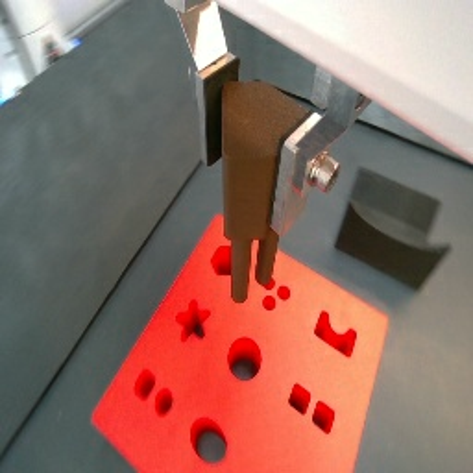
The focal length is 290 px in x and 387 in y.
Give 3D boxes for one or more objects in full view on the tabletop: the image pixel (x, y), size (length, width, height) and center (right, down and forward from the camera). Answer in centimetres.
black curved block: [387, 224], [11.4, 10.6, 6.4], [21.6, -1.9, 40.6] cm

